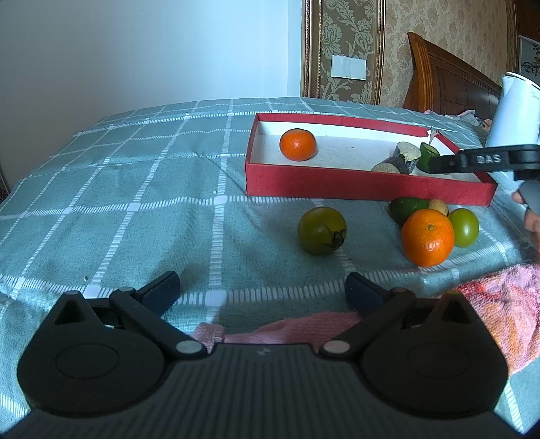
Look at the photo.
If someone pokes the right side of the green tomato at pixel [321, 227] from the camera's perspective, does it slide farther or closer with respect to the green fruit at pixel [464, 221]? Farther
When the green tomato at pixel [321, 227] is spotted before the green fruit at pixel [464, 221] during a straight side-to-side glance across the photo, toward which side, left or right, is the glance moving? Right
